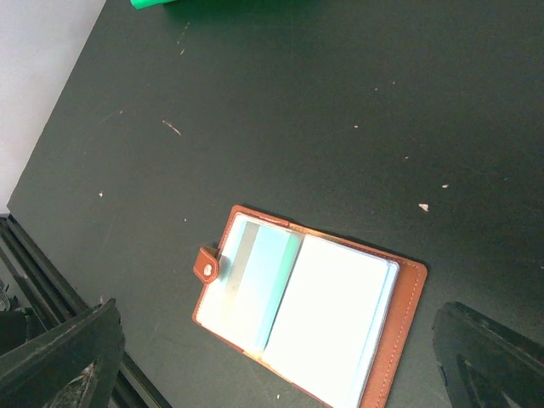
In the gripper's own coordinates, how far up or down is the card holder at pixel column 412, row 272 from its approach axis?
down 2.1 inches
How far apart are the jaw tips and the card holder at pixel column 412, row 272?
5.4 inches
